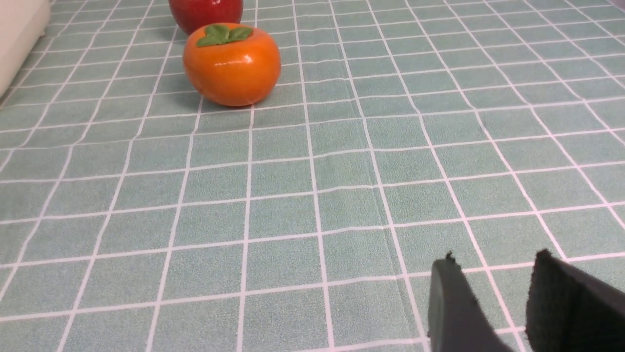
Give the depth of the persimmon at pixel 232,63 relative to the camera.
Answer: 364 mm
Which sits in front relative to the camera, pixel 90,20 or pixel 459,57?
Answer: pixel 459,57
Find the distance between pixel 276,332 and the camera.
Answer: 237 mm
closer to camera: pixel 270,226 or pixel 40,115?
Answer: pixel 270,226
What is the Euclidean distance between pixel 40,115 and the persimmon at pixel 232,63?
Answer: 196 mm
